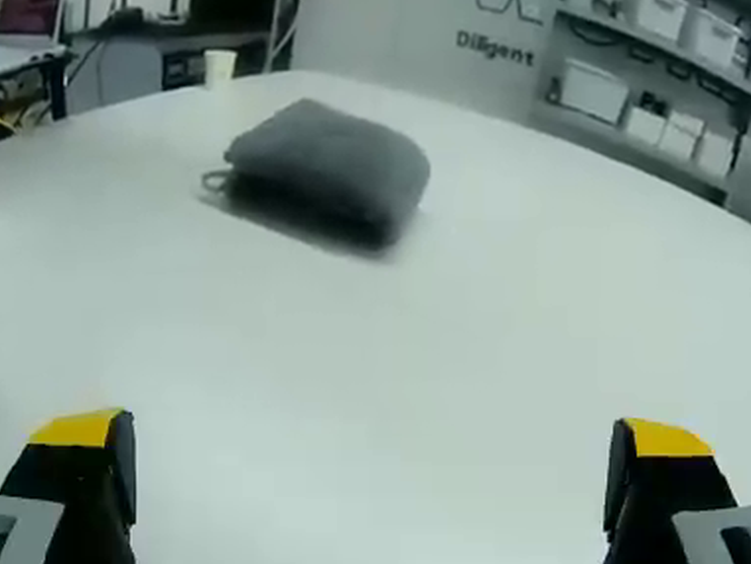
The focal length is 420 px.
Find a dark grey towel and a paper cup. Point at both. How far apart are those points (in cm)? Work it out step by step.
Dark grey towel: at (326, 164), depth ≈ 36.9 cm
Paper cup: at (221, 60), depth ≈ 80.5 cm
Gap across the image ≈ 40.8 cm
Depth gap = 80.5 - 36.9 = 43.6 cm
Straight-line distance = √(gap across the image² + depth gap²) = √(40.8² + 43.6²) = 59.7 cm
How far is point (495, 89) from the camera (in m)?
2.526
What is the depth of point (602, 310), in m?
0.353
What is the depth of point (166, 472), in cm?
16.6
